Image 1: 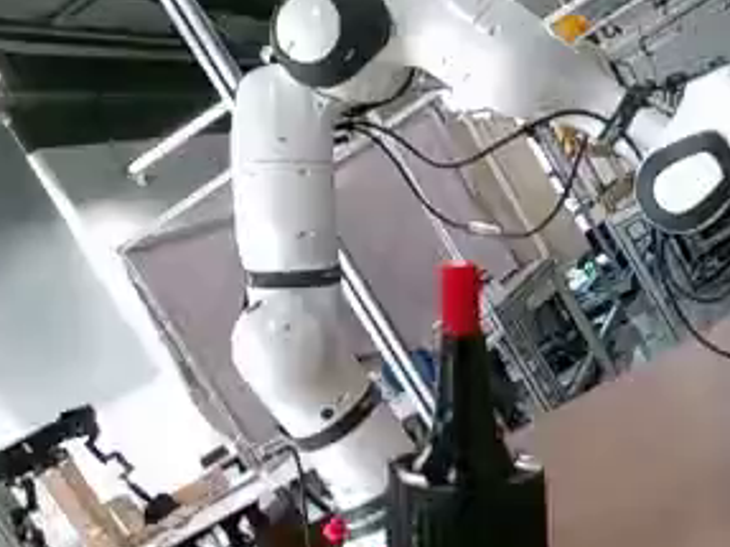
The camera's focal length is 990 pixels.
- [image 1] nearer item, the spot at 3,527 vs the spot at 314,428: the spot at 314,428
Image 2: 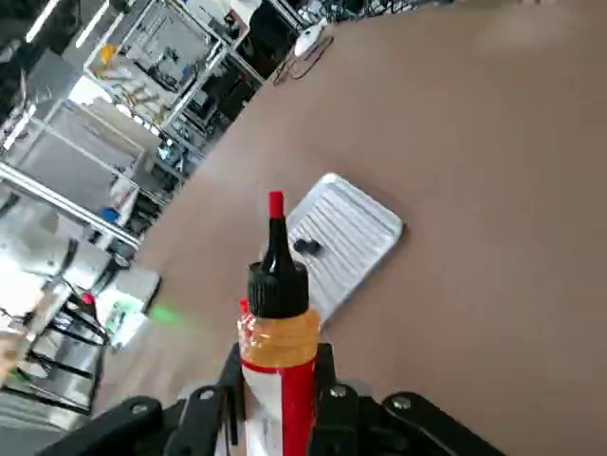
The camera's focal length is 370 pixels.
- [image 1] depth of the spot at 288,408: 106.6 centimetres
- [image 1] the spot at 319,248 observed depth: 106.2 centimetres
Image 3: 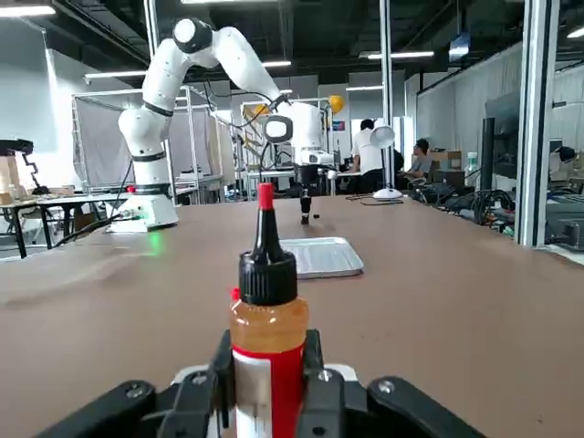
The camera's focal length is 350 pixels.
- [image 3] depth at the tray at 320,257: 71.5 centimetres
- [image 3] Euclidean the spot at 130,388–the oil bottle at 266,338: 4.4 centimetres
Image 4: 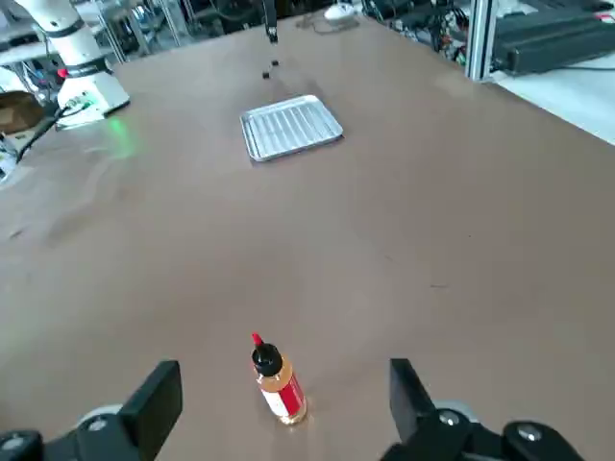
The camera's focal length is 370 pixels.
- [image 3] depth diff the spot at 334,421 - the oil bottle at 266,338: -4.0 centimetres
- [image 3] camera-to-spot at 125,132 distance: 110.7 centimetres
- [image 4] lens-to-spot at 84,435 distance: 9.4 centimetres
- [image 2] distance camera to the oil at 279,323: 12.4 centimetres
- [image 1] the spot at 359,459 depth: 108.3 centimetres
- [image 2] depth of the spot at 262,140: 109.2 centimetres
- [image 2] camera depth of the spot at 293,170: 79.4 centimetres
